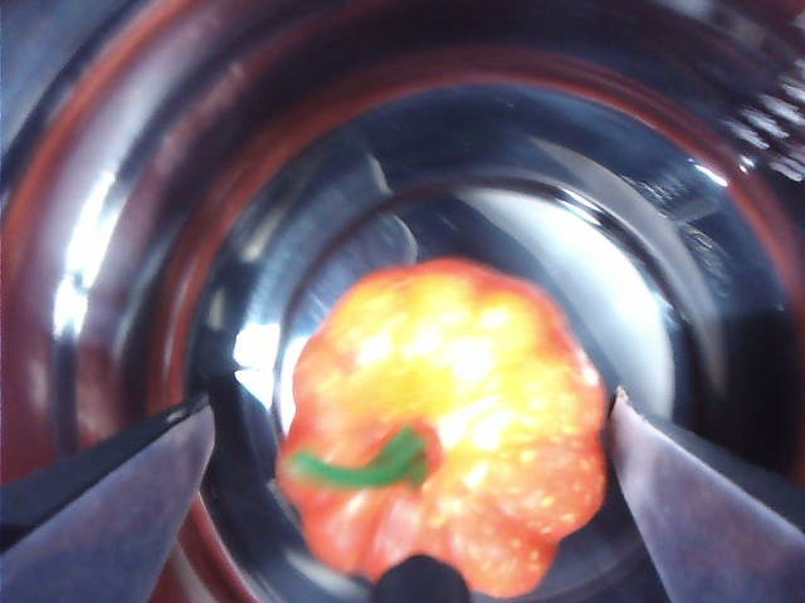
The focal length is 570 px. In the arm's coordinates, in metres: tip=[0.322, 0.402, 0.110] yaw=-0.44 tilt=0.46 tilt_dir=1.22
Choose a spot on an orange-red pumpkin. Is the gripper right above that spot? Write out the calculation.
Orange-red pumpkin: at (447, 415)
Where the gripper would land: (412, 409)
Offset right in the picture ~ 0.007 m
Offset up in the picture ~ 0.002 m
Picture right, in the arm's axes = (cos(yaw), sin(yaw)) = (cos(-0.44), sin(-0.44)) = (0.905, -0.426)
Picture up, in the arm's axes = (-sin(yaw), cos(yaw)) = (0.426, 0.905)
Move = offset right * picture right + offset up * picture up = 0.007 * (0.905, -0.426) + 0.002 * (0.426, 0.905) = (0.007, -0.001) m
Target = tip + move = (0.322, 0.402) + (0.007, -0.001) = (0.329, 0.401) m
Distance to move = sqrt(0.007**2 + (-0.001)**2) = 0.007 m
Lined up (within 0.02 m)? 0.007 < 0.02, so yes
